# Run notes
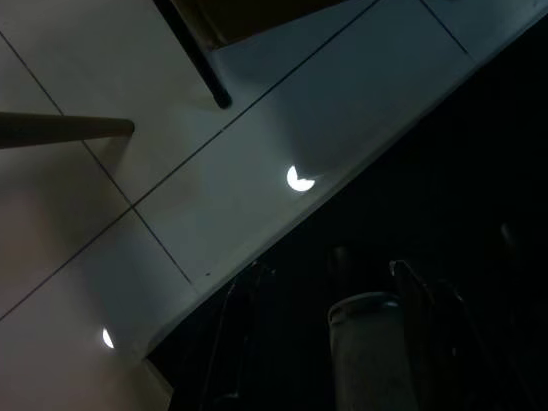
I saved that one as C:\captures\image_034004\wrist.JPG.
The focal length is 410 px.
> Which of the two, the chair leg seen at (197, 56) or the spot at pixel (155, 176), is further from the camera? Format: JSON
{"value": "spot at pixel (155, 176)"}
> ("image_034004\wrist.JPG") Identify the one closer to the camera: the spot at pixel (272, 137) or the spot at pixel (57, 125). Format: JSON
{"value": "spot at pixel (57, 125)"}
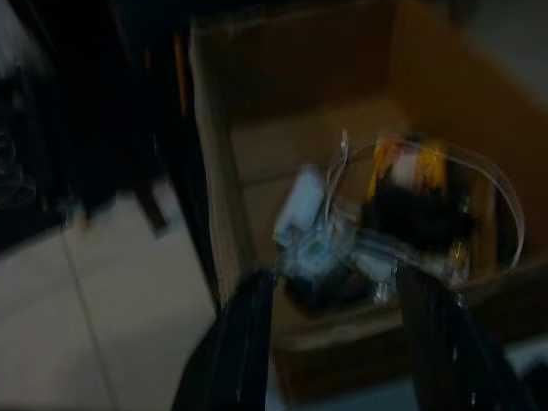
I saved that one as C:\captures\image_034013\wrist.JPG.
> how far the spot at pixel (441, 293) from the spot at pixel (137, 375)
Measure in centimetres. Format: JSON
{"value_cm": 92.1}
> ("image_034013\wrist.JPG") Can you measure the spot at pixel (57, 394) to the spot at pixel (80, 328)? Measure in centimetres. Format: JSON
{"value_cm": 14.1}
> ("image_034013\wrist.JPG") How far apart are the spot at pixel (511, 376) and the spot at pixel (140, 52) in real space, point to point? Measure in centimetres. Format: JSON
{"value_cm": 60.9}
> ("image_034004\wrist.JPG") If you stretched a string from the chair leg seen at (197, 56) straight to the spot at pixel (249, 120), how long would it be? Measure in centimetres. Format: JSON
{"value_cm": 13.8}
